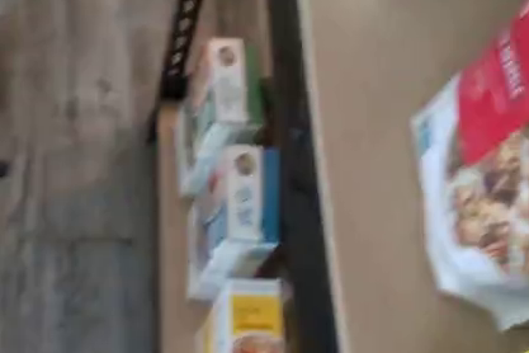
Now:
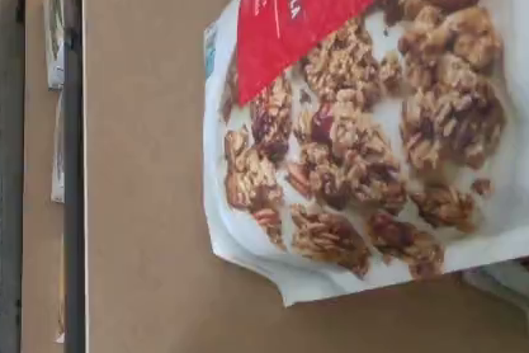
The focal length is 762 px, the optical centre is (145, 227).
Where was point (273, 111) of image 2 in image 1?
[503, 165]
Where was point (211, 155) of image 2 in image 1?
[436, 210]
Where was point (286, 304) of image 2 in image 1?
[502, 328]
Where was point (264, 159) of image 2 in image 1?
[495, 203]
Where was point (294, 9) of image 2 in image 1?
[517, 89]
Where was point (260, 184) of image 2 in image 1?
[491, 223]
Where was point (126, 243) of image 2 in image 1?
[367, 280]
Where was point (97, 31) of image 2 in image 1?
[326, 121]
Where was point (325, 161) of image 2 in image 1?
out of view
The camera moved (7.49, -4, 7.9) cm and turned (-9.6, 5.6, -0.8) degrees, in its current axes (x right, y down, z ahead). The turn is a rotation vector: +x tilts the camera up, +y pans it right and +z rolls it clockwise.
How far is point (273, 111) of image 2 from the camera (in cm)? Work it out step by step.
Same point in image 1: (503, 165)
Lens distortion: small
Without the rotation = (503, 165) rotated by (9.6, -5.6, 0.8) degrees = (426, 43)
Disparity in x = 426 - 273 = 153 px
Pixels from centre = 426 - 145 = 281 px
Depth = (focal length × move right - pixels from centre × move ahead) / disparity = (762 × 7.49 - 281 × 7.9) / 153 = (5707.38 - 2219.9) / 153 = 3487.48 / 153 = 22.8 cm
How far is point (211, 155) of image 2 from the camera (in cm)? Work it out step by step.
Same point in image 1: (436, 210)
Lens distortion: small
Without the rotation = (436, 210) rotated by (9.6, -5.6, 0.8) degrees = (359, 87)
Disparity in x = 359 - 211 = 148 px
Pixels from centre = 359 - 145 = 214 px
Depth = (focal length × move right - pixels from centre × move ahead) / disparity = (762 × 7.49 - 214 × 7.9) / 148 = (5707.38 - 1690.6) / 148 = 4016.78 / 148 = 27.1 cm
